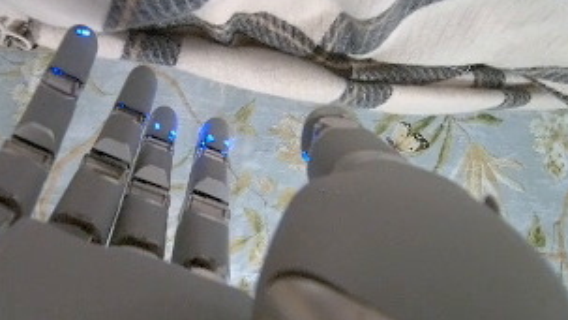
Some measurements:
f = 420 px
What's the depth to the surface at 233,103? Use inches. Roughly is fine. 21 in
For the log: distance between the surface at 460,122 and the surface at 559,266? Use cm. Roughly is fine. 23 cm
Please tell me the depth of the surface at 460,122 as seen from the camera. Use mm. 633 mm
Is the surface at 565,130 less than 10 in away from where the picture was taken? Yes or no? no
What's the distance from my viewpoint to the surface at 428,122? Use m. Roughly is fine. 0.62 m
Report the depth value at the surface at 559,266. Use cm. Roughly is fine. 68 cm
